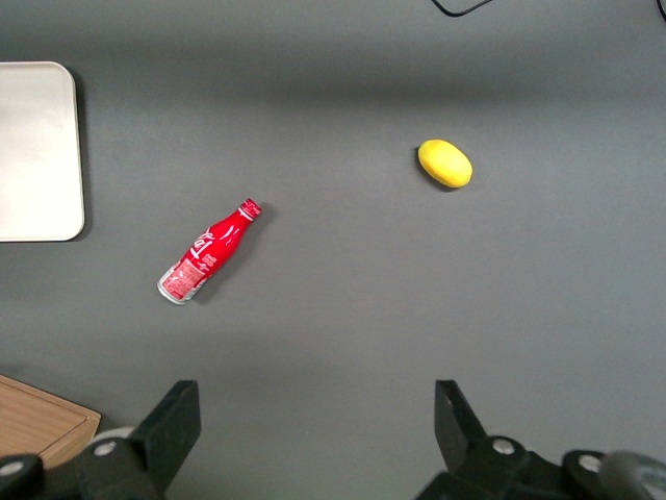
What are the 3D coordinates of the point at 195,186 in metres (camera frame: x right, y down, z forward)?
(-0.203, -0.084, 0.580)

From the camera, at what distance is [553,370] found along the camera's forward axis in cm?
62.1

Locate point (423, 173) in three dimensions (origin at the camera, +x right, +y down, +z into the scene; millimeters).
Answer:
(118, -104, 582)

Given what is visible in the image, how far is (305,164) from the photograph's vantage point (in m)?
0.58

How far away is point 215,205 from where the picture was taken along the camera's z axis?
584 millimetres

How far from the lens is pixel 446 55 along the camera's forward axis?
56.8 centimetres

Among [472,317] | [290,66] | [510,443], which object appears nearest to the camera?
[510,443]

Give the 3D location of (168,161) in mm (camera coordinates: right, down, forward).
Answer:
(-239, -118, 577)

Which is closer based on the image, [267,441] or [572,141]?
[572,141]

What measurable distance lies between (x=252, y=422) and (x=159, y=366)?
6.34 inches

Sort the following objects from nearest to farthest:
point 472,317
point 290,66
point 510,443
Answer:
point 510,443, point 290,66, point 472,317

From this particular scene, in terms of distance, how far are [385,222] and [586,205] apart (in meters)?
0.29

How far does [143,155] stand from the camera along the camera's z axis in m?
0.58

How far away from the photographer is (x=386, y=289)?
0.60 meters

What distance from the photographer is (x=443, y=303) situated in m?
0.60

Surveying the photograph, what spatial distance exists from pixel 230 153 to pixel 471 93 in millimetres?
345

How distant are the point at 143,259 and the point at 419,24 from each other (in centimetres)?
50.5

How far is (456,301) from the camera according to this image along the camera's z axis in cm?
60.4

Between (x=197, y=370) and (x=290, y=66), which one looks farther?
(x=197, y=370)

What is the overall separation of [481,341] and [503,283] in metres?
0.09

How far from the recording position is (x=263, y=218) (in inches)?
23.09

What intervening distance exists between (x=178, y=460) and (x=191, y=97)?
0.54 meters
